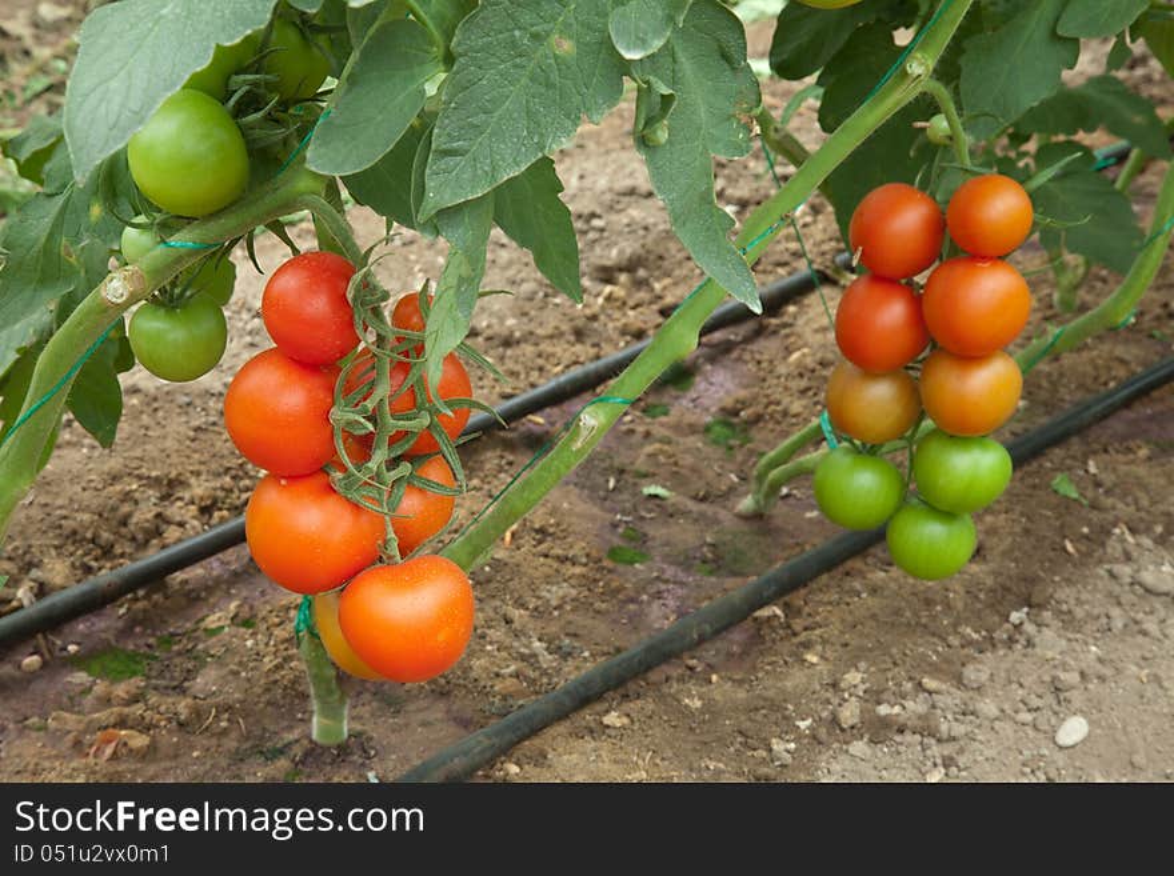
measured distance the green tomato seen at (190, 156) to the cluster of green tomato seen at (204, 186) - 18 millimetres
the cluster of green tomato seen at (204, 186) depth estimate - 863 millimetres
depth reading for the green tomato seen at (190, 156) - 850 millimetres
